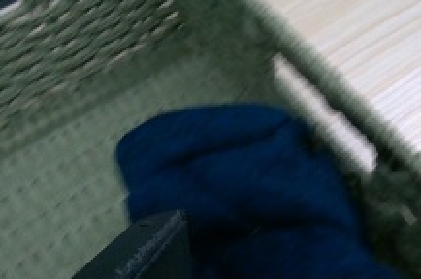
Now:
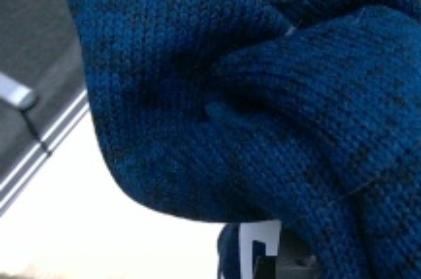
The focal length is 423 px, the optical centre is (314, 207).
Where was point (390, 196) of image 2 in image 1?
moved
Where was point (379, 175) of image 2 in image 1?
moved
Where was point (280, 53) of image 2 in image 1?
moved
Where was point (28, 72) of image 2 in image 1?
out of view
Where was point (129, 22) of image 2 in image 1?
moved
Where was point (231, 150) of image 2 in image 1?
moved
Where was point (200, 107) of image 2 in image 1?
moved
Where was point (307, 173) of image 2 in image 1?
moved
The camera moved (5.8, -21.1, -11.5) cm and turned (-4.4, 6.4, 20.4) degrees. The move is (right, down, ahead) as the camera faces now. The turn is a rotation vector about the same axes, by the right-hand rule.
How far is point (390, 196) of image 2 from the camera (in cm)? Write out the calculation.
In image 1: it moved, so can't triangulate
Depth by eye ≈ 7.3 cm
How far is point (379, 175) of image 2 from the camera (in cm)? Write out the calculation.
In image 1: it moved, so can't triangulate
Depth by eye ≈ 7.3 cm
